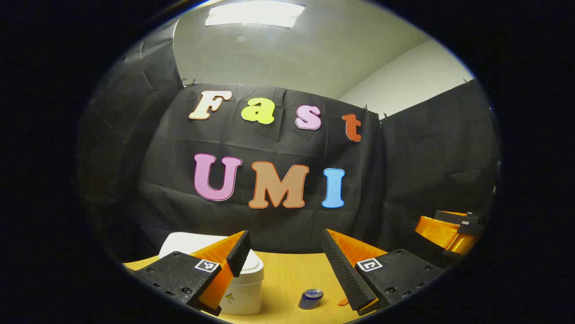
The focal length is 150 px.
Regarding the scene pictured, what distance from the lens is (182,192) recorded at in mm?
640

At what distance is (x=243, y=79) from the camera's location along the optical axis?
2.021 m

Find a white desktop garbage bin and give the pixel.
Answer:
(245, 285)

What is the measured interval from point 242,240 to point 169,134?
971 mm

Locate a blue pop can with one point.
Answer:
(311, 299)

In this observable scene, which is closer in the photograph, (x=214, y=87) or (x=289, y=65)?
(x=214, y=87)

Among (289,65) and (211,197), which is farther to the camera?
(289,65)

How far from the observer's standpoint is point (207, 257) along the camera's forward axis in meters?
0.076

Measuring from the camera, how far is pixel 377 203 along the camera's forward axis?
74.6 cm

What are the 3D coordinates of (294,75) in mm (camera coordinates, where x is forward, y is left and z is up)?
(2031, -123, 1718)

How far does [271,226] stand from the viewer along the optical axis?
2.328 ft

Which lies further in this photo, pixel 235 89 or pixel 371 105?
pixel 371 105

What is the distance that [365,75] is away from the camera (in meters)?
1.805

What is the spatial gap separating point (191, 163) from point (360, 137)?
1.164 metres

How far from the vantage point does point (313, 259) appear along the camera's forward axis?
0.585m

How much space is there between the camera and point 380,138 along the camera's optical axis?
928mm

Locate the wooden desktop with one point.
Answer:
[287,274]

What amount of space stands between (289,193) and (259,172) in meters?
0.209

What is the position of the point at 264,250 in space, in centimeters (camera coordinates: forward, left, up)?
(66.7, 13.0, -57.3)

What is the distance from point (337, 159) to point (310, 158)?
7.37 inches
